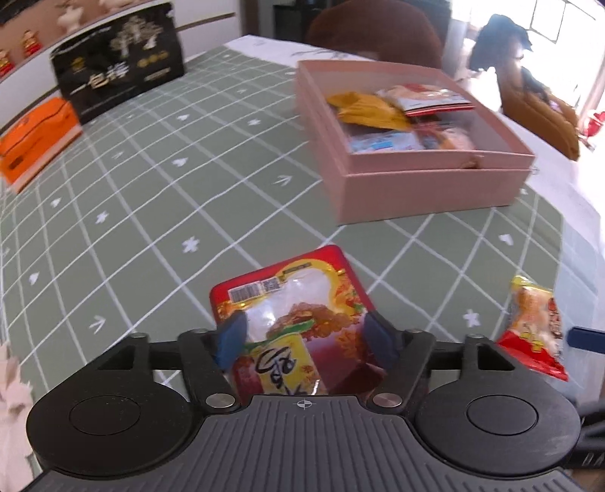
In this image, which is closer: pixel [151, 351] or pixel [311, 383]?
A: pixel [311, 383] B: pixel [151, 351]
B: pixel [151, 351]
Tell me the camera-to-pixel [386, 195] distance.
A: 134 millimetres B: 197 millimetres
B: 197 millimetres
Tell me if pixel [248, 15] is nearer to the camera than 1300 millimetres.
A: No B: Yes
A: No
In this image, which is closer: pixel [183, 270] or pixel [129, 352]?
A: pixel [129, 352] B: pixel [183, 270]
A: pixel [129, 352]
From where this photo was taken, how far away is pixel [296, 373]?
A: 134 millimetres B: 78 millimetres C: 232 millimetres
A: 134 millimetres
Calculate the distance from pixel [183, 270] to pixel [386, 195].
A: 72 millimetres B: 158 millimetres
B: 158 millimetres
